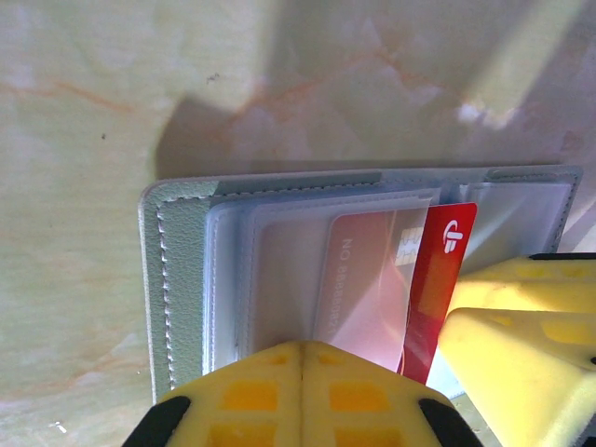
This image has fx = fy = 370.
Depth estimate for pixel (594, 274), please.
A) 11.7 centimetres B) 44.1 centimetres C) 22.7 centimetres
A

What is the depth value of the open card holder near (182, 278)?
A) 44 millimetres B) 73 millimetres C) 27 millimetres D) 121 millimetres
B

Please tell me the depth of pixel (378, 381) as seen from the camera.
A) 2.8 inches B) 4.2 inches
A

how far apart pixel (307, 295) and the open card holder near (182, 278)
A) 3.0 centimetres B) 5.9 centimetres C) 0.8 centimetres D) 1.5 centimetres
A

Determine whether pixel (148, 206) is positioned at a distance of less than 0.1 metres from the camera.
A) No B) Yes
B

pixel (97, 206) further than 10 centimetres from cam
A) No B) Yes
A

